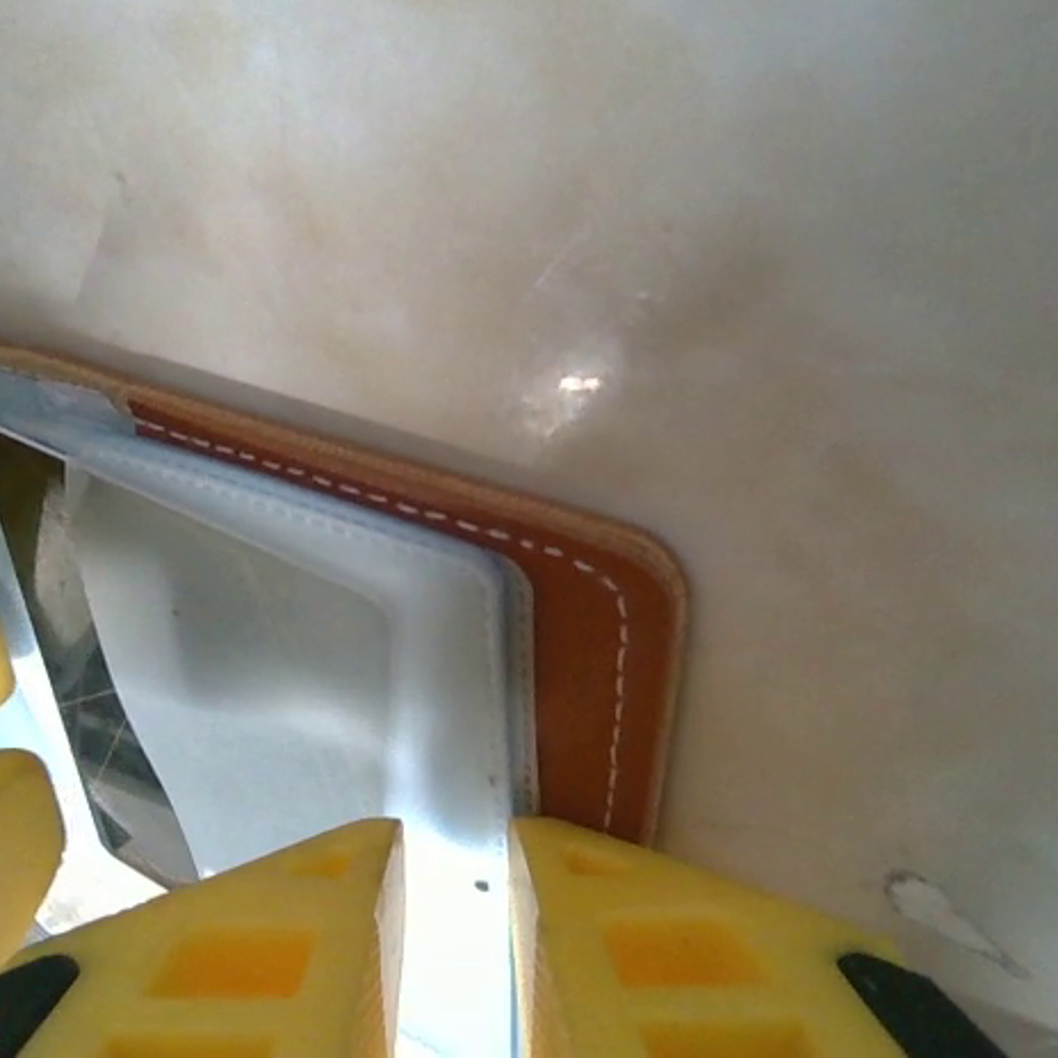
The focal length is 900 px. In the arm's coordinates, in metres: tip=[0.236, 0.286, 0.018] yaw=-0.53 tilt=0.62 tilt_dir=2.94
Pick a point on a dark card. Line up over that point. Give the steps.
Dark card: pixel (44, 568)
Where the gripper would land: (471, 844)
Gap right in the image ≈ -0.060 m
Gap up in the image ≈ 0.013 m
Image right, in the arm's axes = (cos(yaw), sin(yaw)) = (cos(-0.53), sin(-0.53)) = (0.863, -0.506)
Image up, in the arm's axes = (-sin(yaw), cos(yaw)) = (0.506, 0.863)
Move = gap right · image right + gap up · image up = -0.060 · (0.863, -0.506) + 0.013 · (0.506, 0.863) = (-0.045, 0.042) m
New position = tip + move = (0.236, 0.286) + (-0.045, 0.042) = (0.191, 0.328) m
Distance to move = √((-0.045)² + 0.042²) = 0.062 m
Lined up already (within 0.02 m)? 0.062 ≥ 0.02, so no
